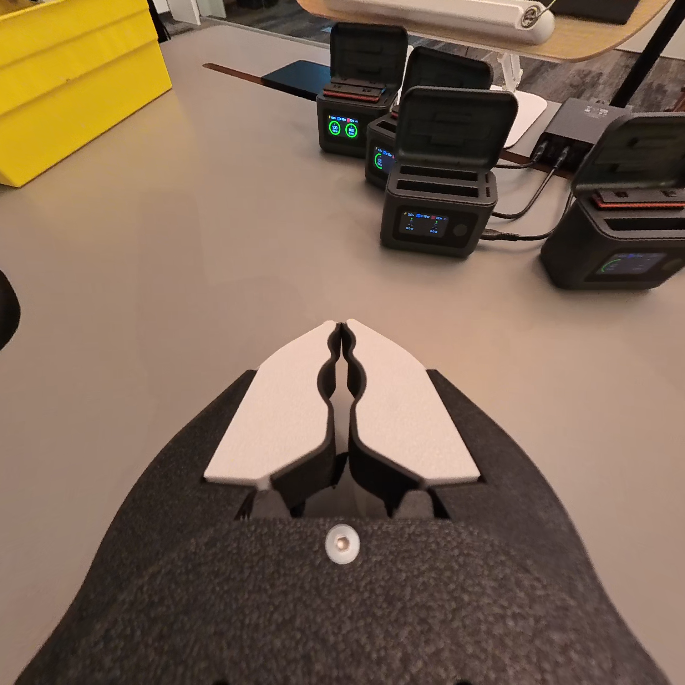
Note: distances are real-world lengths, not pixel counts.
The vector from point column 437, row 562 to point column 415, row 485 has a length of 1.7 cm.
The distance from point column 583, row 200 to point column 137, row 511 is 27.4 cm.
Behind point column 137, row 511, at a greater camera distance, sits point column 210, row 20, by 301.8 cm.
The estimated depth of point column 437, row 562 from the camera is 4.7 cm.
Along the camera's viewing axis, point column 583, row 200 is 19.1 cm out.
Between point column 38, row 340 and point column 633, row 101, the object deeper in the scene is point column 633, row 101.
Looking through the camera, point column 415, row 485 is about 6.3 cm away.
